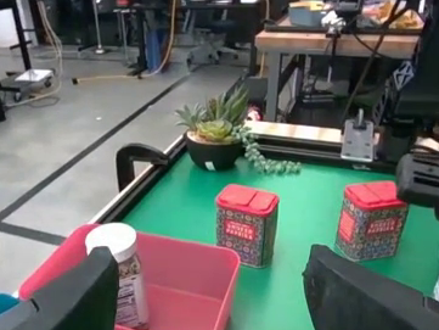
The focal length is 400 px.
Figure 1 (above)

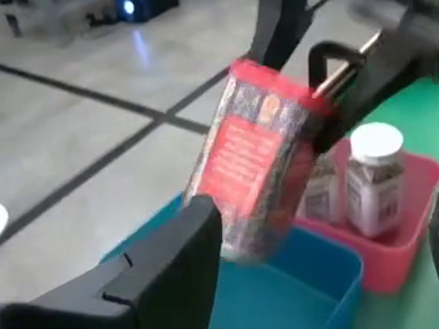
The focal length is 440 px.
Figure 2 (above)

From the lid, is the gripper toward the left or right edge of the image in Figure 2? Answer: Left.
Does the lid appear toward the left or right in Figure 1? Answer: Left.
